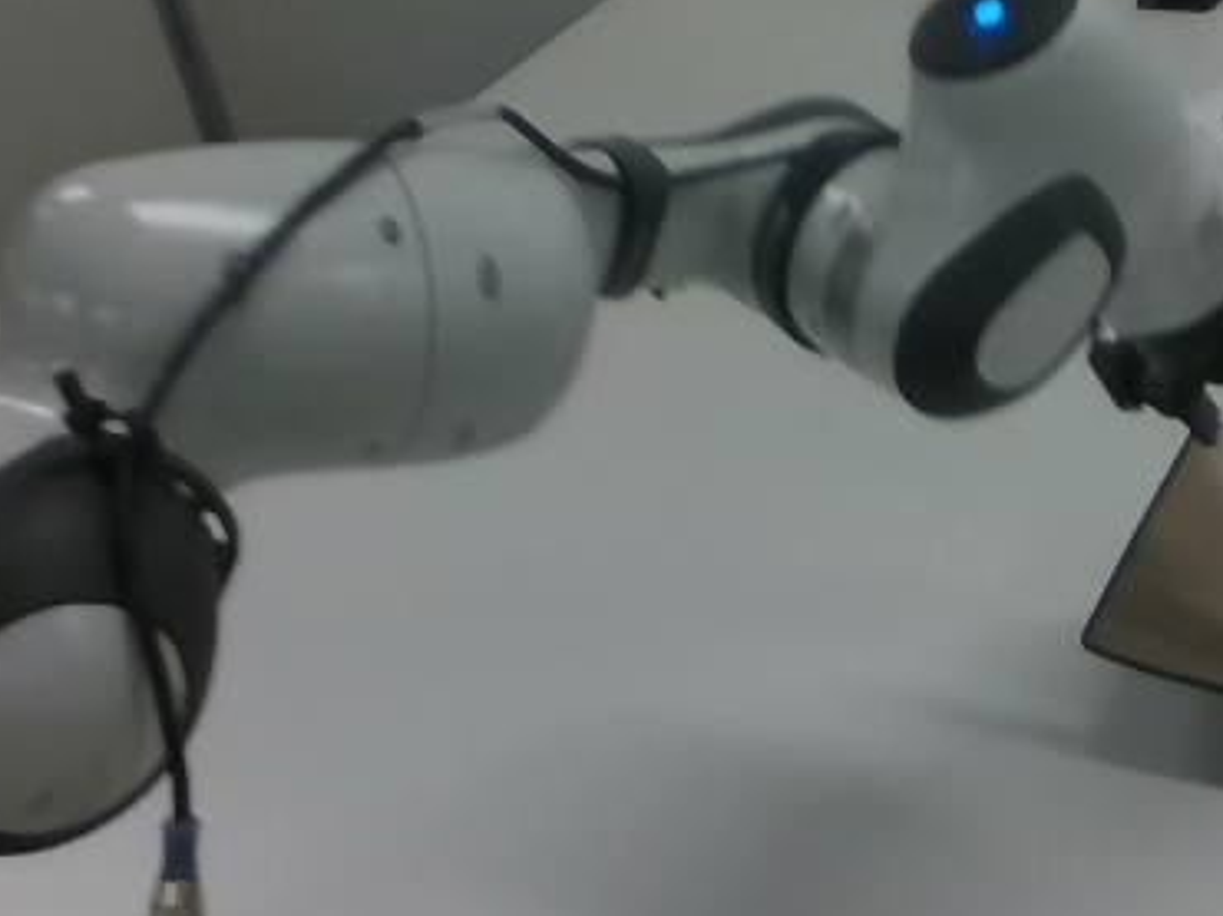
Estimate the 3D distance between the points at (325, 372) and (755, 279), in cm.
27.4
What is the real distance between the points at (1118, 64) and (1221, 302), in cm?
15.3
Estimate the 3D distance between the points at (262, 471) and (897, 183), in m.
0.28
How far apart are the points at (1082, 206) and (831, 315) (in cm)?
10.8
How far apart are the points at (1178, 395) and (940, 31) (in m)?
0.28
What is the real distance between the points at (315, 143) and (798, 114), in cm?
27.0
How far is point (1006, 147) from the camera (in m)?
0.76
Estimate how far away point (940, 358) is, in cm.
77.4
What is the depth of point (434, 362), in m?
0.62
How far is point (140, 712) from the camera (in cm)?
54.3
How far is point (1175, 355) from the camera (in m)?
0.90
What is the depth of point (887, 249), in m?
0.78
